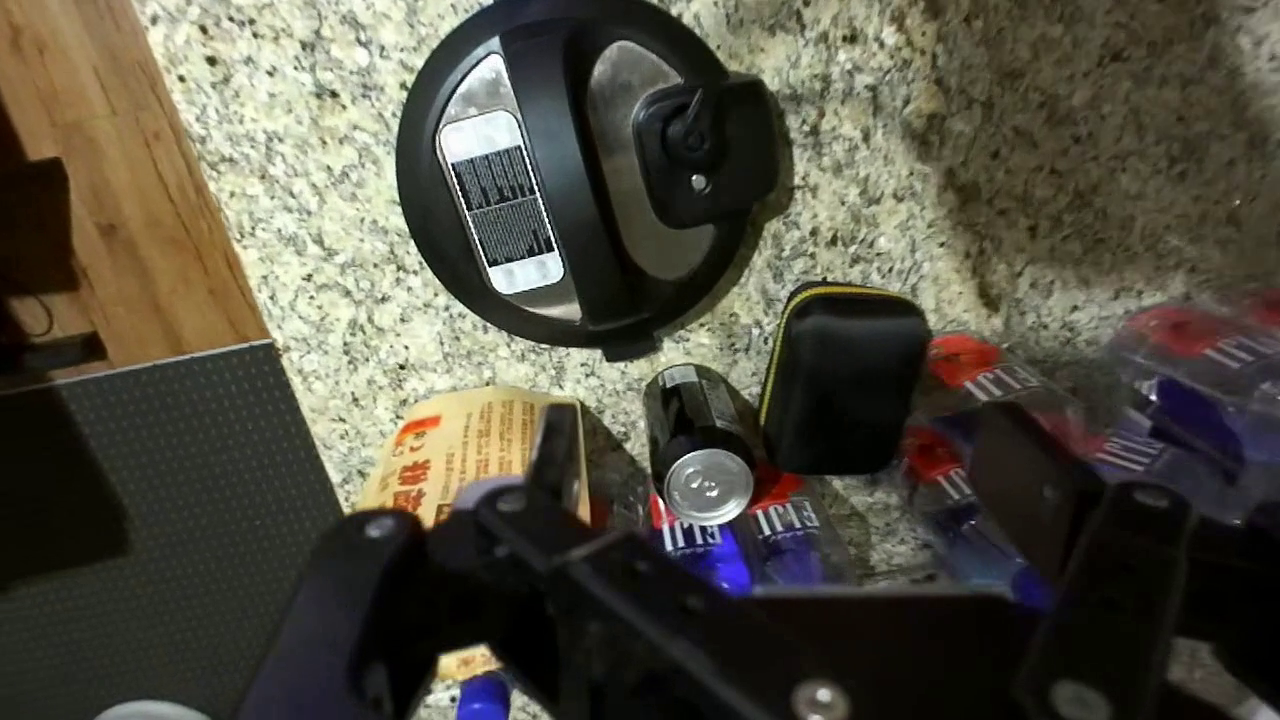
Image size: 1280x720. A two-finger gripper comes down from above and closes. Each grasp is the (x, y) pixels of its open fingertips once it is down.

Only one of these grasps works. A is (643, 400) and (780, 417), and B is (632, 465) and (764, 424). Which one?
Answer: B

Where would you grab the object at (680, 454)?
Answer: [[638, 473], [765, 439]]

